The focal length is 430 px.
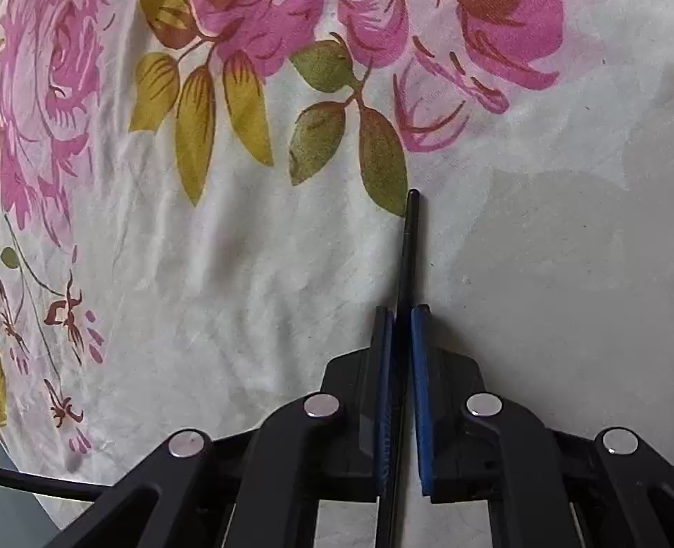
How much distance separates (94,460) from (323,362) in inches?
7.47

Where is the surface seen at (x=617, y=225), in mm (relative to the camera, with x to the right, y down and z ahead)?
(76, -12, 100)

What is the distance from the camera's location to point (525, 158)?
0.106 metres

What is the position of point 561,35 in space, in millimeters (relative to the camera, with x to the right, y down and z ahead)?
(60, -64, 93)

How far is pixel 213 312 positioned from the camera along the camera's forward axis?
6.10 inches

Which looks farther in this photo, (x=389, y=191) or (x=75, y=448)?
(x=75, y=448)

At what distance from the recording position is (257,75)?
130 mm

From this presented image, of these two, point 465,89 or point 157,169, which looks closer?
point 465,89

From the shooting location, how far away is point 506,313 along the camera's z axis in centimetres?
11.8

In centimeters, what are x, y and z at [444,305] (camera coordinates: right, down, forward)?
(3.1, 0.9, 12.4)

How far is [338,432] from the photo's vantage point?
0.263 ft

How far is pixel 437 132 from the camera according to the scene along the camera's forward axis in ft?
0.373

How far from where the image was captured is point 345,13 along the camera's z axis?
115mm

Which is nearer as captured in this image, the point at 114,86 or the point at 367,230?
the point at 367,230

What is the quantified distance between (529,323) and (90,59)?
0.207 meters

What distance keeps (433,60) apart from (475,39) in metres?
0.014

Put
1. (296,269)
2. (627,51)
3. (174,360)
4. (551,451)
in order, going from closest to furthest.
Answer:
(551,451)
(627,51)
(296,269)
(174,360)

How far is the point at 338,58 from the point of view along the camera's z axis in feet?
0.387

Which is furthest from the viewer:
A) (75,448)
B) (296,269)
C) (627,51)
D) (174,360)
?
(75,448)

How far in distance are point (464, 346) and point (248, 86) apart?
10.7 cm

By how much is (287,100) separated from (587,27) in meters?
0.093

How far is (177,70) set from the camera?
141 mm

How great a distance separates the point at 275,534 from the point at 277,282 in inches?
3.74
